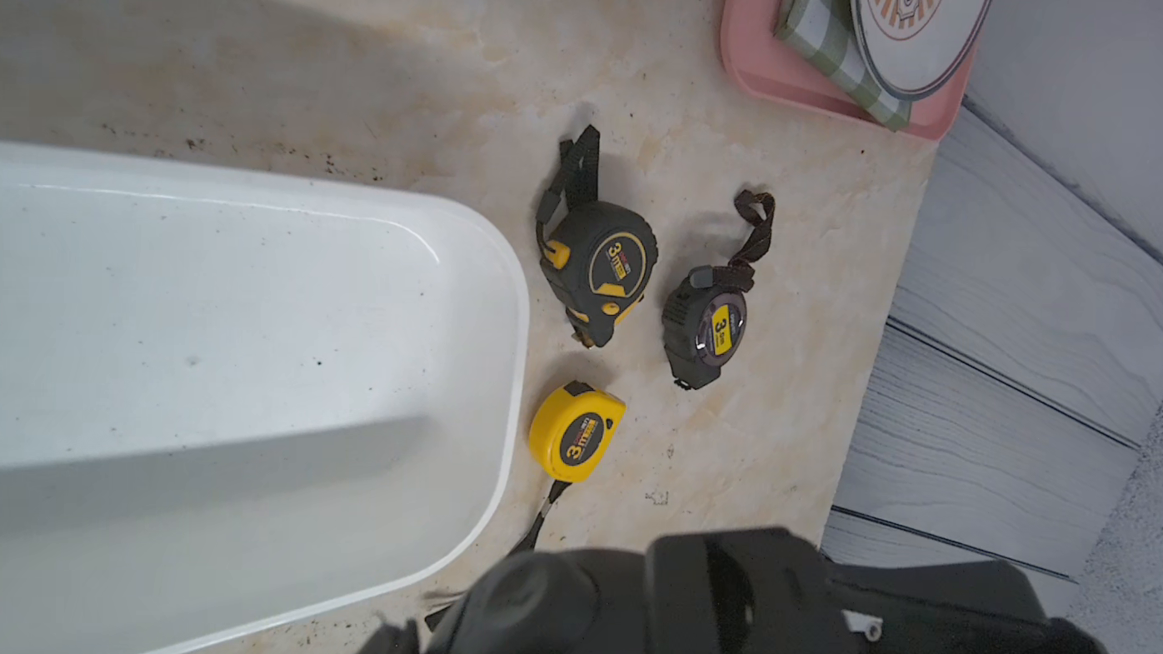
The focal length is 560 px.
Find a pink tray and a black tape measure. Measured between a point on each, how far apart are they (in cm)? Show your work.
Pink tray: pixel (771, 72), depth ≈ 36.0 cm
Black tape measure: pixel (598, 252), depth ≈ 30.1 cm
Gap in the image plane ≈ 16.2 cm
Depth gap = 36.0 - 30.1 = 5.9 cm
Total distance = sqrt(gap in the image plane^2 + depth gap^2) = sqrt(16.2^2 + 5.9^2) = 17.2 cm
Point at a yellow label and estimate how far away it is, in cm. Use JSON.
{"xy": [721, 315], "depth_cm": 36.9}
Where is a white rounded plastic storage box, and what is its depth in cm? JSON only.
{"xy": [142, 395], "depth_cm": 22.8}
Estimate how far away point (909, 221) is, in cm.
52.5
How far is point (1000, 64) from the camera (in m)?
0.50
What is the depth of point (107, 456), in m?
0.23
